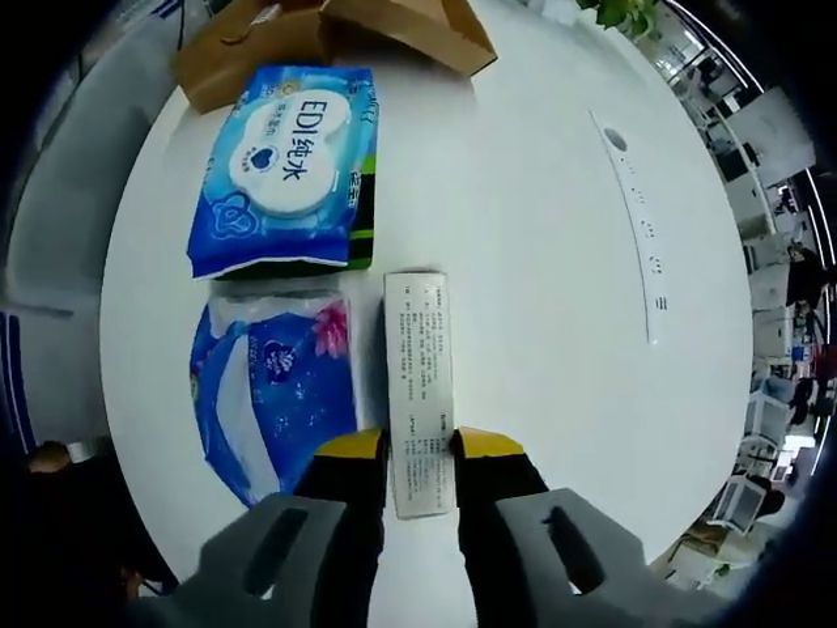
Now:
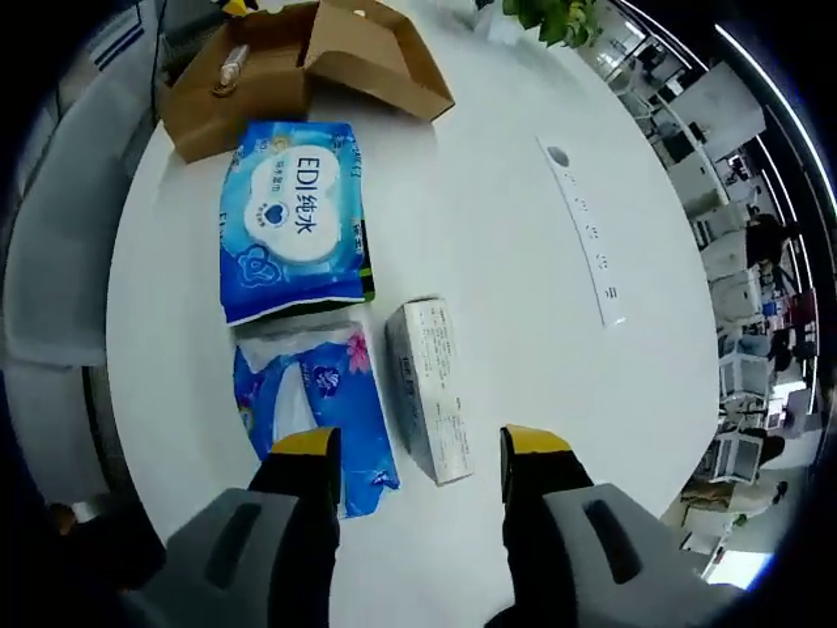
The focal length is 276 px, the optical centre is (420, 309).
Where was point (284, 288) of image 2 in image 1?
[257, 242]
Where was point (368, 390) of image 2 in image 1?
[337, 383]
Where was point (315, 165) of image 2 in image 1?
[321, 109]
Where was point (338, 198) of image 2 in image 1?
[340, 144]
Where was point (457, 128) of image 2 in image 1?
[501, 91]
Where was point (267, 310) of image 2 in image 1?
[232, 267]
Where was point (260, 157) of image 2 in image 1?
[264, 102]
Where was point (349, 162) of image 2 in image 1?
[362, 107]
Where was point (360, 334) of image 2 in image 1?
[339, 308]
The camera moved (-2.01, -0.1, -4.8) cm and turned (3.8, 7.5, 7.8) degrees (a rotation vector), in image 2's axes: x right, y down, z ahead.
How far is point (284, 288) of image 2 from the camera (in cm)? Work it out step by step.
Same point in image 1: (257, 242)
Lens distortion: too large to triangulate
Depth by eye ≈ 16.4 cm
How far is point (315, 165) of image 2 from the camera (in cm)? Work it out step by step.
Same point in image 1: (321, 109)
Lens distortion: too large to triangulate
Depth by eye ≈ 19.1 cm
